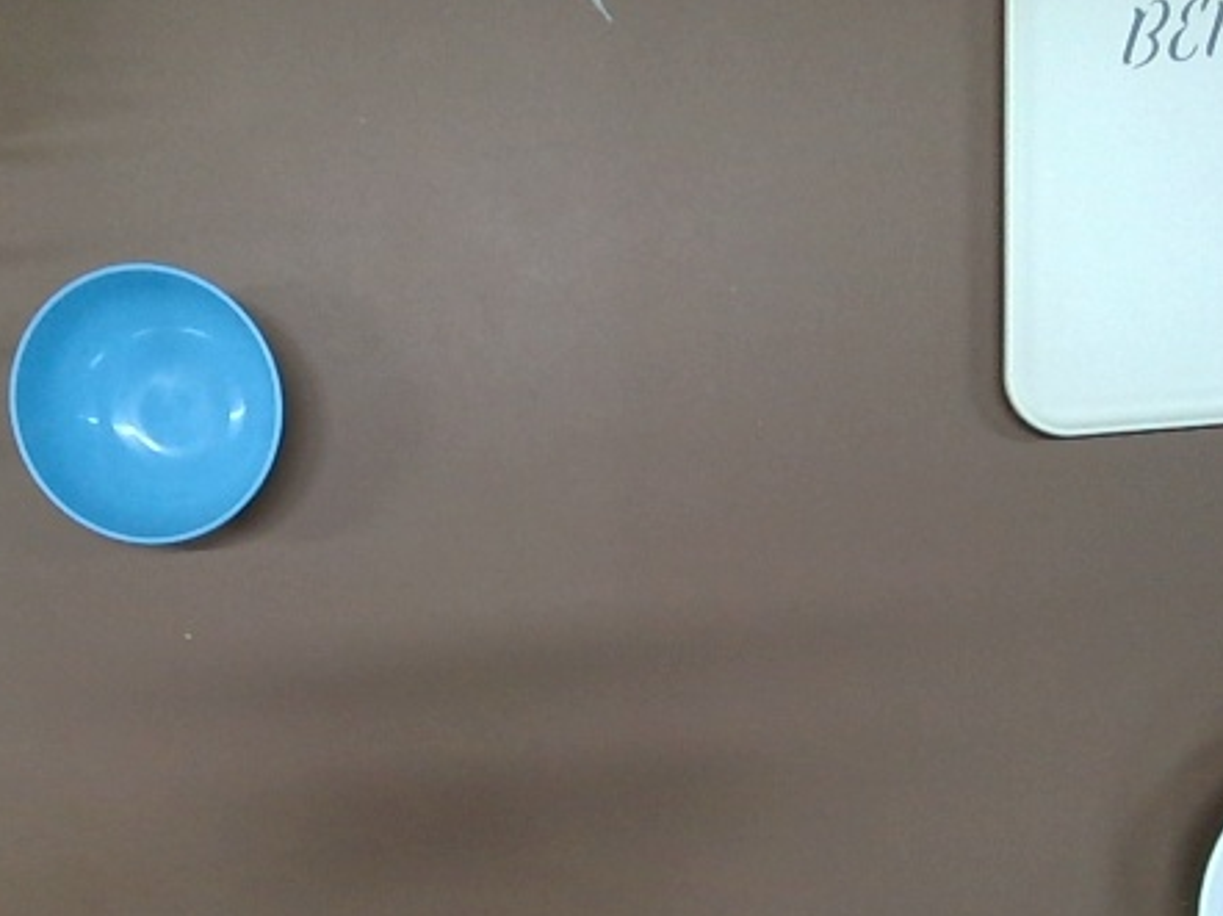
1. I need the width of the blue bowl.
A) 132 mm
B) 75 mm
A) 132 mm
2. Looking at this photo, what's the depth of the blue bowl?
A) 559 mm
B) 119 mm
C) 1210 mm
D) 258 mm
A) 559 mm
